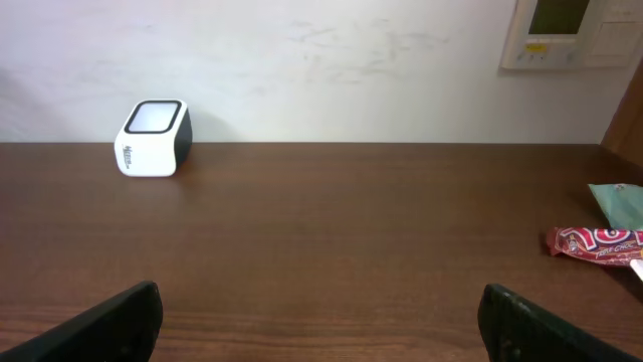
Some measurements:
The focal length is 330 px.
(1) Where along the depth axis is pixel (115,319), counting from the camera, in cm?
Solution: 7.4
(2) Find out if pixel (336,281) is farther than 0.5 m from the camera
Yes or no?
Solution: No.
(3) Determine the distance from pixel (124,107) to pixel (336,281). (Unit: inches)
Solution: 20.7
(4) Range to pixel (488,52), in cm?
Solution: 56.8
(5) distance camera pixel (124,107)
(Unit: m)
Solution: 0.602
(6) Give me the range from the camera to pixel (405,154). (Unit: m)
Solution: 0.597
